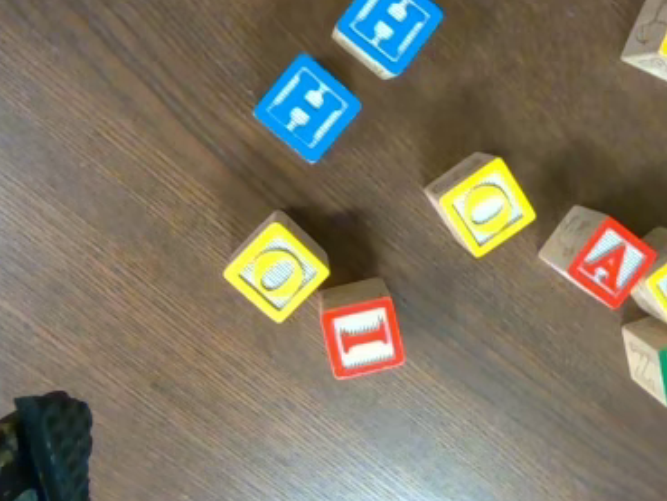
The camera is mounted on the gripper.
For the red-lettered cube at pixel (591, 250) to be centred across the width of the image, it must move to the left.
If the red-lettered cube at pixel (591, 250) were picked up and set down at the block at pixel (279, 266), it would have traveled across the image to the left.
